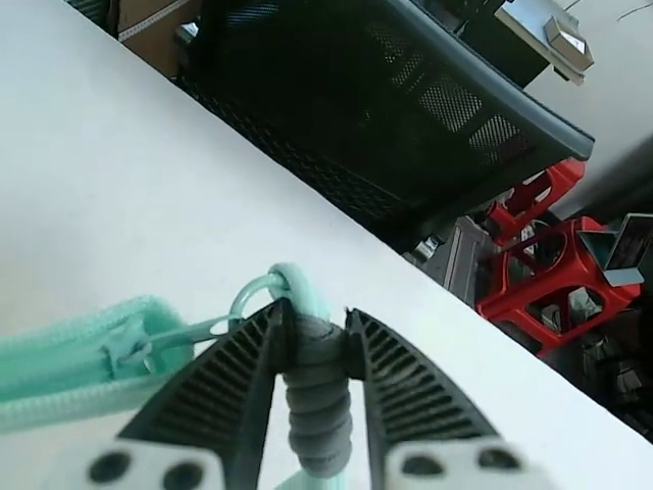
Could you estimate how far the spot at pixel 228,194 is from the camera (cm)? 36.8 cm
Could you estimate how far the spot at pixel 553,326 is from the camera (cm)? 153.5 cm
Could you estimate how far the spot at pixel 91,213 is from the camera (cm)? 30.8 cm
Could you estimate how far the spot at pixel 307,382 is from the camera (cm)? 13.2 cm
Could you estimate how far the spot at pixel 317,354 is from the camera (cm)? 13.1 cm
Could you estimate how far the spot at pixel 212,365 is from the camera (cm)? 10.6 cm
